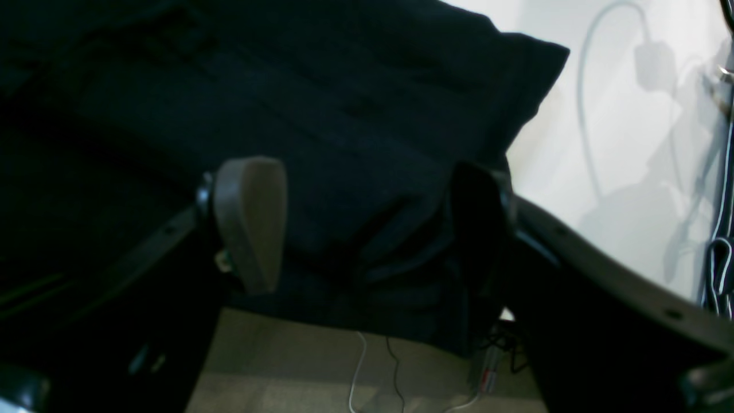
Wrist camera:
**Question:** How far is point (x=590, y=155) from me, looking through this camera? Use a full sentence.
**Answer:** From the viewpoint of this photo, point (x=590, y=155) is 24.6 centimetres away.

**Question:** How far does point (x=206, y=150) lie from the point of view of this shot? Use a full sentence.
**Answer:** Point (x=206, y=150) has a depth from the camera of 17.3 centimetres.

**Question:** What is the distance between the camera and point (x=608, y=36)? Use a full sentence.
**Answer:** Point (x=608, y=36) is at a depth of 24.4 centimetres.

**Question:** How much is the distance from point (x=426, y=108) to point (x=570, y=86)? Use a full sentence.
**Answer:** Taking depth into account, point (x=426, y=108) and point (x=570, y=86) are 12.1 centimetres apart.

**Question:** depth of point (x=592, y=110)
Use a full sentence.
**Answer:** The camera is separated from point (x=592, y=110) by 24.4 centimetres.

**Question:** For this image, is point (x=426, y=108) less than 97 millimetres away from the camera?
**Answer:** no

